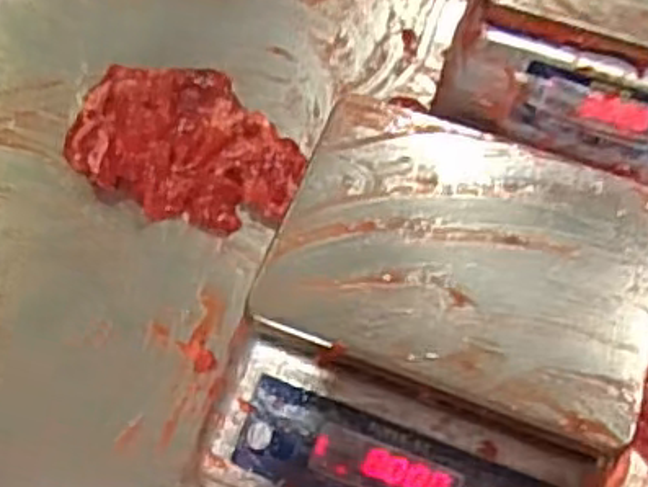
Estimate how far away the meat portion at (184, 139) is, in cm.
70.3
